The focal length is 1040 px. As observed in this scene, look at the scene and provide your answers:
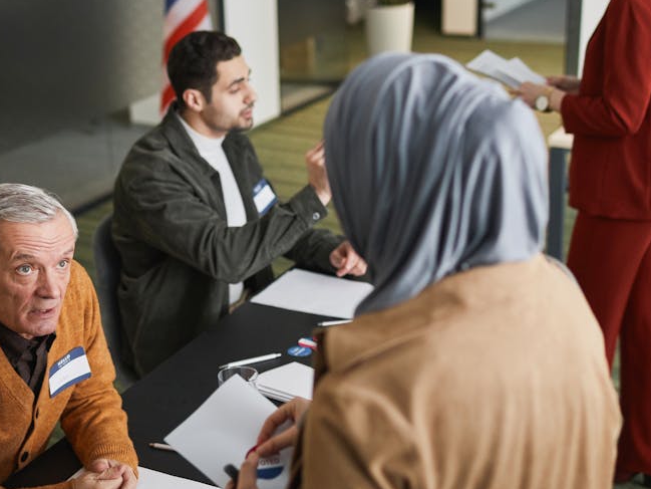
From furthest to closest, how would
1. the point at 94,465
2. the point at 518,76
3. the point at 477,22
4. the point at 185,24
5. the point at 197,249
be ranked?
1. the point at 477,22
2. the point at 185,24
3. the point at 518,76
4. the point at 197,249
5. the point at 94,465

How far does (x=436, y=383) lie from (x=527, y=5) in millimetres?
8615

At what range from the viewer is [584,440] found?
1.13m

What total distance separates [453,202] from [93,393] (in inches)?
48.7

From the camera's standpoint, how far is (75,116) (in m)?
5.26

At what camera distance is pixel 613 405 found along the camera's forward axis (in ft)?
3.89

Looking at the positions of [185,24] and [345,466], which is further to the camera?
[185,24]

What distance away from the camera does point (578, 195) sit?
2972 millimetres

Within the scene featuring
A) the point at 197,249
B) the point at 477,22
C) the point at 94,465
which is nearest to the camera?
the point at 94,465

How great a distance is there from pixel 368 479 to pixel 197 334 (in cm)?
188

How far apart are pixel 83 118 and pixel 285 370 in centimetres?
340

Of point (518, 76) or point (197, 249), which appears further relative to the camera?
point (518, 76)

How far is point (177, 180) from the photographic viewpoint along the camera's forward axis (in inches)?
105

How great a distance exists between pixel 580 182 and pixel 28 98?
294 cm

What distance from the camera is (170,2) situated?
5.20m

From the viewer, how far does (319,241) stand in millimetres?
2842

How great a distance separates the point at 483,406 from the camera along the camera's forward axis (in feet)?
3.36

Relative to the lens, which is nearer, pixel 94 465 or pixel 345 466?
pixel 345 466

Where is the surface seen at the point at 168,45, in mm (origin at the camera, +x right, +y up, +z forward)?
(-796, 1003, 5267)

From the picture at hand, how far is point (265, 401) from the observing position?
74.4 inches

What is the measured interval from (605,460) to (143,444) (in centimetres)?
109

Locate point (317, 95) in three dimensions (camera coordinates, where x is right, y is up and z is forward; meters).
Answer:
(-0.06, 1.07, 7.48)

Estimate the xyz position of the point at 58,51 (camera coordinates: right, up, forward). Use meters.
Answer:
(-1.29, 0.93, 5.03)
